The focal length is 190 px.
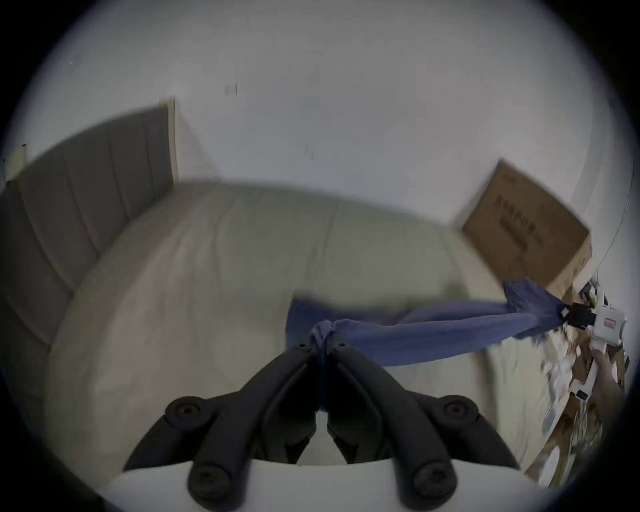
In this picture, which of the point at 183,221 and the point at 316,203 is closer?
the point at 183,221

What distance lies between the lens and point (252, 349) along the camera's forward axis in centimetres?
26.9

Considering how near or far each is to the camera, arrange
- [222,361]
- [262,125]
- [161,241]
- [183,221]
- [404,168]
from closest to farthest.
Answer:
1. [222,361]
2. [161,241]
3. [183,221]
4. [262,125]
5. [404,168]

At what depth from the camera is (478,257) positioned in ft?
2.322

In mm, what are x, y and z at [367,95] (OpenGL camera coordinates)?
(170, 575, -504)

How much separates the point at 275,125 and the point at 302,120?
101mm

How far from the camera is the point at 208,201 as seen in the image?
56.0cm

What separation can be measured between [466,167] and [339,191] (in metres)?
0.646

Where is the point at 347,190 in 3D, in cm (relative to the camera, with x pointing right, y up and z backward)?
(11.8, 28.4, -77.6)

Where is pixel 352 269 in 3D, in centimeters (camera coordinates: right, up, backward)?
(7.9, -3.1, -45.6)

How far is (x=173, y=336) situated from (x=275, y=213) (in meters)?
0.442

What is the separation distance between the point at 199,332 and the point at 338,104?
0.771 metres

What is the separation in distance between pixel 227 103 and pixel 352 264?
726 millimetres

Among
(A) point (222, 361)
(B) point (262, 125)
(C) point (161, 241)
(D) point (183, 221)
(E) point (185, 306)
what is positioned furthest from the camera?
(B) point (262, 125)

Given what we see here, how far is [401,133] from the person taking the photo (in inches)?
23.46

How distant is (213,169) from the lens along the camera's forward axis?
68.0 centimetres

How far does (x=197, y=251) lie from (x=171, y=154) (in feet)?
1.852

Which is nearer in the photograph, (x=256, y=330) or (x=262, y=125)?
(x=256, y=330)

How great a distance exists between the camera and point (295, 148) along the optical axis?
0.651 m

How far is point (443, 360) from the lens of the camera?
309 millimetres

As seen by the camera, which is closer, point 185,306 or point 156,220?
point 185,306

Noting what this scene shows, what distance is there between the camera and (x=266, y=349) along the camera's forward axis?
0.906ft

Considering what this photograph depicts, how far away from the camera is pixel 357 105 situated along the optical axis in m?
0.532
